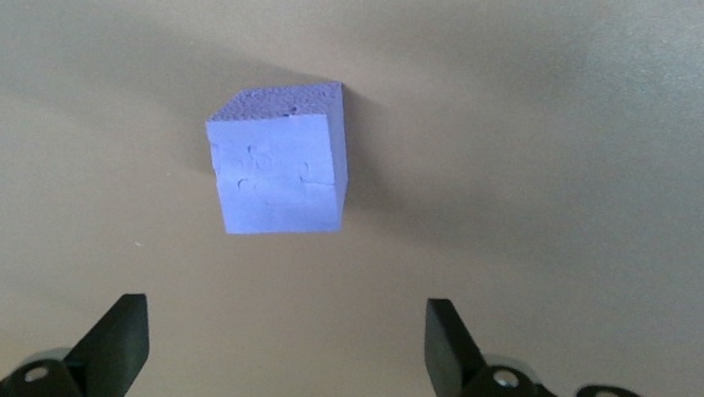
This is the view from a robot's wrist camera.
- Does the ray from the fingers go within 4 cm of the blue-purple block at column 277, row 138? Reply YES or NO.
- NO
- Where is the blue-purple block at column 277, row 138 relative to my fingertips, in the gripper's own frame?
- 0.8 cm to the left; 5.9 cm up; 6.1 cm forward
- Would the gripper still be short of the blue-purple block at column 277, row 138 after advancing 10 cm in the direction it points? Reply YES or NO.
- NO
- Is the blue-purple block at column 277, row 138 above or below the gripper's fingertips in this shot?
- above
